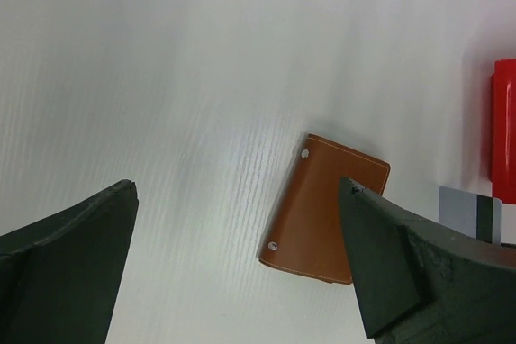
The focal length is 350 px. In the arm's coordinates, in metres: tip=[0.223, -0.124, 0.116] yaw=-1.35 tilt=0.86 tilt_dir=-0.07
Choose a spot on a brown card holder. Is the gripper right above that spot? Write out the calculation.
Brown card holder: at (303, 245)
Where the gripper would land: (191, 162)
Error right in the image ≈ 0.083 m
Error up in the image ≈ -0.065 m
Image right, in the arm's axes = (cos(yaw), sin(yaw)) = (cos(-1.35), sin(-1.35)) = (0.219, -0.976)
Image up, in the arm's axes = (-sin(yaw), cos(yaw)) = (0.976, 0.219)
Move = error right · image right + error up · image up = 0.083 · (0.219, -0.976) + (-0.065) · (0.976, 0.219) = (-0.045, -0.095) m
New position = tip + move = (0.223, -0.124) + (-0.045, -0.095) = (0.178, -0.219) m
Distance to move = √((-0.045)² + (-0.095)²) = 0.105 m
Lined up (within 0.02 m)? 0.105 ≥ 0.02, so no
